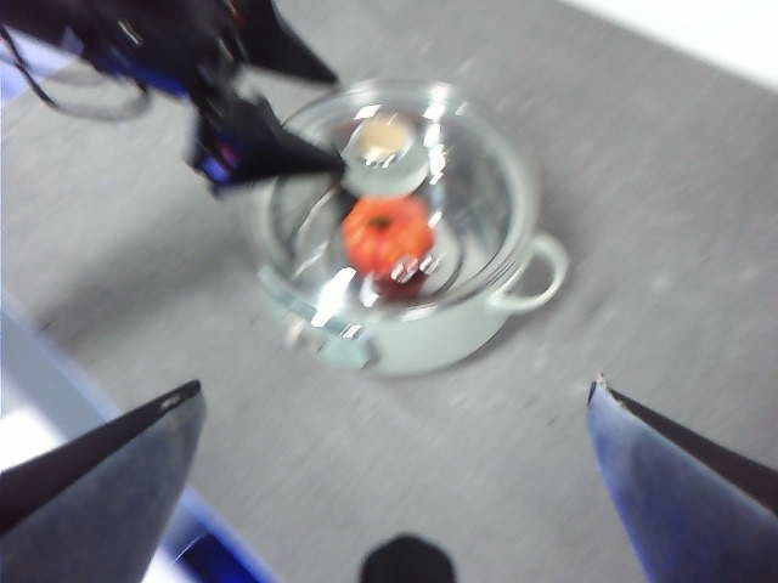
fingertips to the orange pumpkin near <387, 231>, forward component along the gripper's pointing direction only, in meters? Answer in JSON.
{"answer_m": 0.339}
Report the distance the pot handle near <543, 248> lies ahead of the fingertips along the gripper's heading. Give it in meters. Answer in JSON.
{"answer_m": 0.303}
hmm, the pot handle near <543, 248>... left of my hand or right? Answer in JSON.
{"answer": "right"}
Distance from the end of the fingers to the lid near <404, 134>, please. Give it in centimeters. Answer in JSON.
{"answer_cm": 30.7}
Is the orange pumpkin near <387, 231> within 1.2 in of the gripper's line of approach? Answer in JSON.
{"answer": false}
